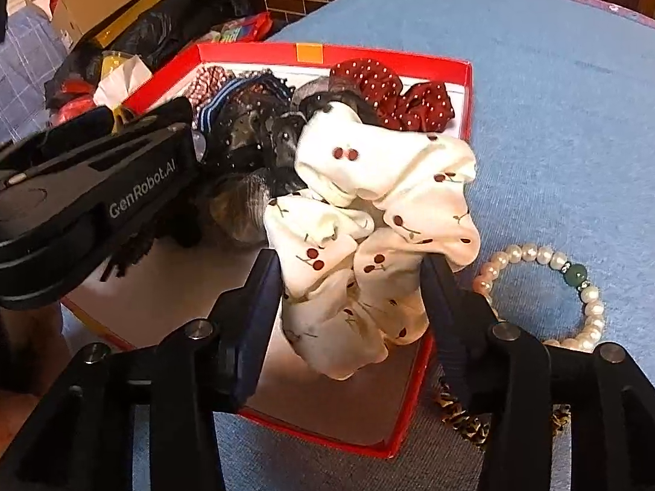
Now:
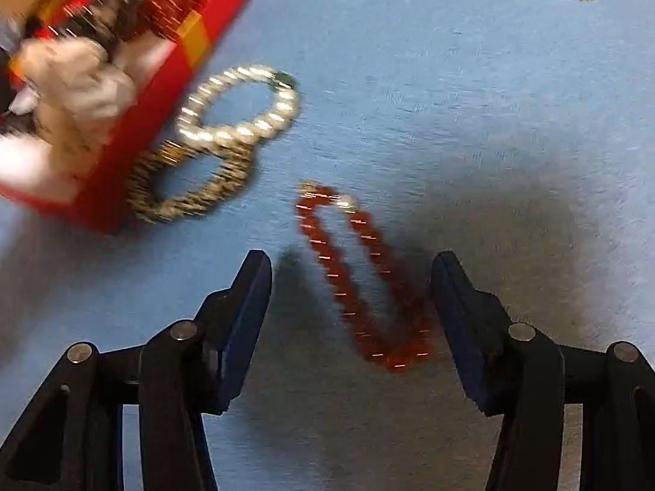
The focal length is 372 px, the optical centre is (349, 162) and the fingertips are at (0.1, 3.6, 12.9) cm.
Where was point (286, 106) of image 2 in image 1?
[600, 309]
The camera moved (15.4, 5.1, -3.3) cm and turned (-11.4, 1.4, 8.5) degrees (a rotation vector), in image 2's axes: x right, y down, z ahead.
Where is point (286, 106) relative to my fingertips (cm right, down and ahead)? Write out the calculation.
Same point in image 1: (600, 309)
Lens distortion: too large to triangulate
Depth ≈ 18.2 cm
Right of the camera = (x − centre x) × depth ÷ focal length = (286 − 349) × 18.2 ÷ 372 = -3.1 cm
Down from the camera = (y − centre y) × depth ÷ focal length = (106 − 162) × 18.2 ÷ 372 = -2.7 cm
Offset = (right, down, depth) − fingertips = (-3.1, -2.7, 18.2) − (0.1, 3.6, 12.9) = (-3.2, -6.3, 5.3) cm
Between the fingers? no
